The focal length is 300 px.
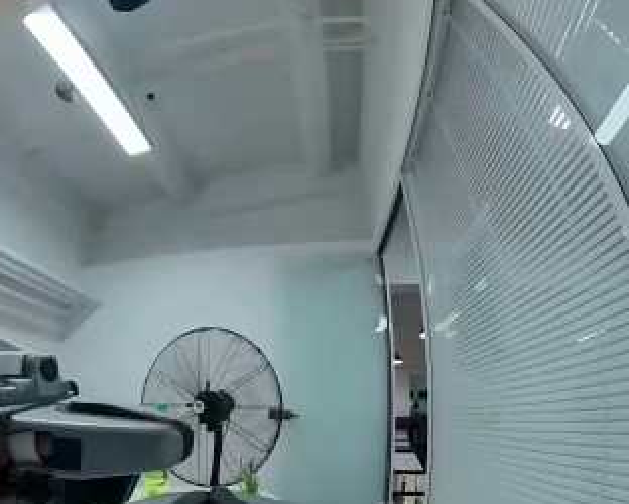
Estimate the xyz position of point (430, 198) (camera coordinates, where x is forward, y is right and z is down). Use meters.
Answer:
(1.563, 0.558, -0.265)

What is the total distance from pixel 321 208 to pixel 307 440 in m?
2.055

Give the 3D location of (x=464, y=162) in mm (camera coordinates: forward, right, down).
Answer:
(1177, 555, -340)

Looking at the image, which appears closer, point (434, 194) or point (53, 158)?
point (434, 194)

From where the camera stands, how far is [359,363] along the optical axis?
2.291 meters

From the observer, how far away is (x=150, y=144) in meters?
2.078

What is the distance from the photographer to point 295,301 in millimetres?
2538

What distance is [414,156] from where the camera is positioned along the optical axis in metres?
1.766

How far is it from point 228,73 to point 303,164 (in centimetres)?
123.2

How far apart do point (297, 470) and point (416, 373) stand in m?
1.286

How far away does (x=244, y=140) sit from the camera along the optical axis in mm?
2974

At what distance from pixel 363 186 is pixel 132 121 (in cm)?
209.9

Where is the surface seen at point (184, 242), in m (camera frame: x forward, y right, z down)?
(2.891, -1.262, -0.134)

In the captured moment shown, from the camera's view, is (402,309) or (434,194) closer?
(434,194)

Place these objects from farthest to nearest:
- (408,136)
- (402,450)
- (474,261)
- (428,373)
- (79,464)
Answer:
(402,450) → (408,136) → (428,373) → (474,261) → (79,464)

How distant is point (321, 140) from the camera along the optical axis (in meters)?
2.922

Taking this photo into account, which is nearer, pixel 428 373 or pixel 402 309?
pixel 428 373

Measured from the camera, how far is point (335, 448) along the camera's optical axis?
198.2cm

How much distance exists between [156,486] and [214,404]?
79.1 centimetres

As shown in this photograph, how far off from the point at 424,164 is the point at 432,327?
79.1 cm

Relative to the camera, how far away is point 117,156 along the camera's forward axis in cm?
265.5

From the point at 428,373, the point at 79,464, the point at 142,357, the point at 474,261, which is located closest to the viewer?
the point at 79,464

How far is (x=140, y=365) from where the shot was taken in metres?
2.250
